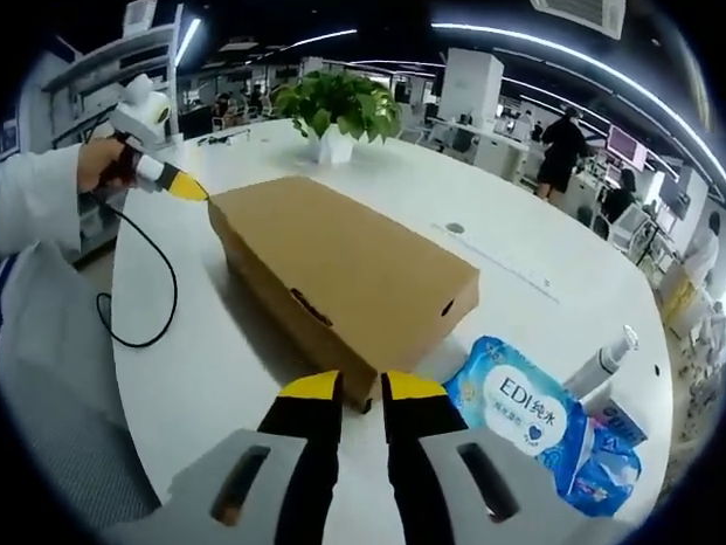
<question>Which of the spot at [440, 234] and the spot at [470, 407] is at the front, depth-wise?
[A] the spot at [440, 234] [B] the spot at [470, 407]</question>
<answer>[B]</answer>
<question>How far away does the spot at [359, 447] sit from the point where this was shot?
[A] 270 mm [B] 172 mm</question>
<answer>[B]</answer>
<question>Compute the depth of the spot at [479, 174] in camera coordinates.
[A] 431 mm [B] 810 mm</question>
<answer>[B]</answer>
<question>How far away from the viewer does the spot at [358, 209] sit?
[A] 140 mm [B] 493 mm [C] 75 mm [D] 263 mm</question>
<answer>[D]</answer>
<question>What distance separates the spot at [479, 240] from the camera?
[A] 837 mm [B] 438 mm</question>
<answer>[B]</answer>
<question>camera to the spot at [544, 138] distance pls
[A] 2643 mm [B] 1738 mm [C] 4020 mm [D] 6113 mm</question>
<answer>[B]</answer>
